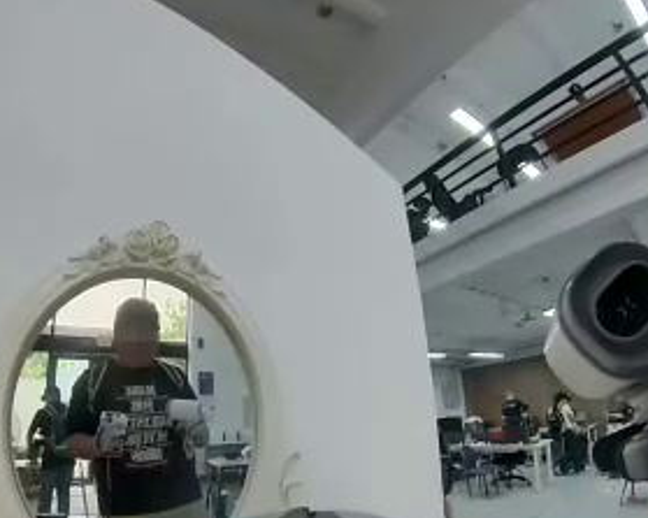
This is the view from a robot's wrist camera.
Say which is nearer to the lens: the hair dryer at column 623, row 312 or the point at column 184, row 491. The hair dryer at column 623, row 312
